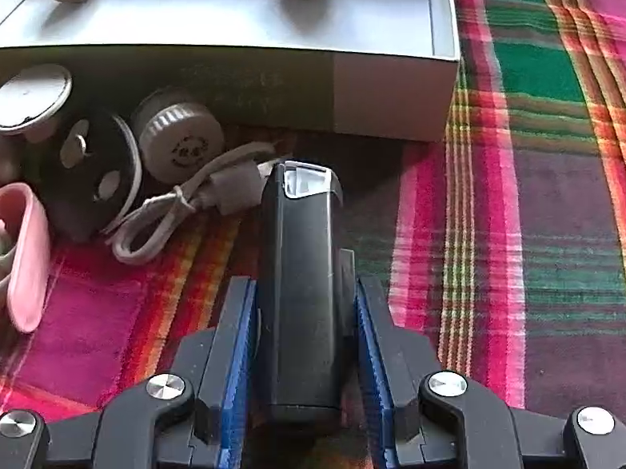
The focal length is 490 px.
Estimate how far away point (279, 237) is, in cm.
11.2
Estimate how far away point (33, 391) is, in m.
0.115
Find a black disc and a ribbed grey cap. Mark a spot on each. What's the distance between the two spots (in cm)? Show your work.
Black disc: pixel (95, 164), depth ≈ 14.3 cm
Ribbed grey cap: pixel (179, 133), depth ≈ 14.4 cm
Offset in the image plane ≈ 2.9 cm
Depth offset = 14.4 − 14.3 = 0.1 cm
Total distance = √(offset in the image plane² + depth offset²) = √(2.9² + 0.1²) = 2.9 cm
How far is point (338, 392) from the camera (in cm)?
9.4
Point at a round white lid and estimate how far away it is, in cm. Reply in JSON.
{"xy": [29, 98], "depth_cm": 14.9}
